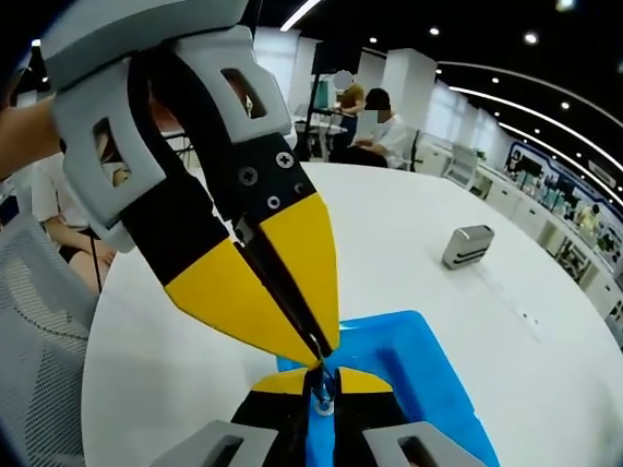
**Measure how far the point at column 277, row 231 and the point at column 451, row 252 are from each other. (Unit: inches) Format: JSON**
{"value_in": 13.5}

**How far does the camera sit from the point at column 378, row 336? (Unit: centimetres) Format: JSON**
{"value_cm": 17.5}

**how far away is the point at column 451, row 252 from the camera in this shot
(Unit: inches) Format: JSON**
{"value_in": 12.4}

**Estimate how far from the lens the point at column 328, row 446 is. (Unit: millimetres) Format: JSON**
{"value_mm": 112}

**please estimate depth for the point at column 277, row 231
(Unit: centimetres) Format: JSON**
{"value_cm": 6.2}

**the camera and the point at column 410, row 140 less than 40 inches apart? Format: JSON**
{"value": false}

